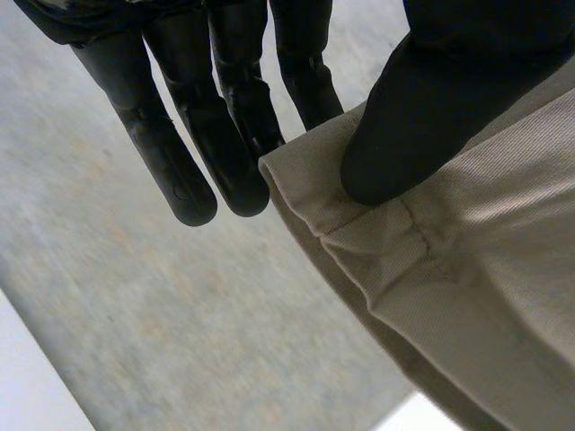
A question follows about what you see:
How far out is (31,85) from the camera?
69.9 cm

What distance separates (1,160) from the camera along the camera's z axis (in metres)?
0.68

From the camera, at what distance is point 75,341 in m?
0.65

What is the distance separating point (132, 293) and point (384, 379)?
514mm

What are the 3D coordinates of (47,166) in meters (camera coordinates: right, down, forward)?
(-0.471, -0.102, 0.682)

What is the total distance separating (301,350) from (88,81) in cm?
68.8

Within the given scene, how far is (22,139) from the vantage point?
68.4 cm

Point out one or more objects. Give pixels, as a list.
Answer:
- cloth (467, 270)

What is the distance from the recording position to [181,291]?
67.6 centimetres

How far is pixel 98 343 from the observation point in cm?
65.0

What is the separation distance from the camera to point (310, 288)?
697 mm

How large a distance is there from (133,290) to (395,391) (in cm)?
54.2

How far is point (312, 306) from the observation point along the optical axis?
2.269 ft

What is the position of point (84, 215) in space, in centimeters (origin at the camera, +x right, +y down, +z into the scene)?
(-39.4, -0.5, 67.8)

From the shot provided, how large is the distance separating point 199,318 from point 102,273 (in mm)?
202
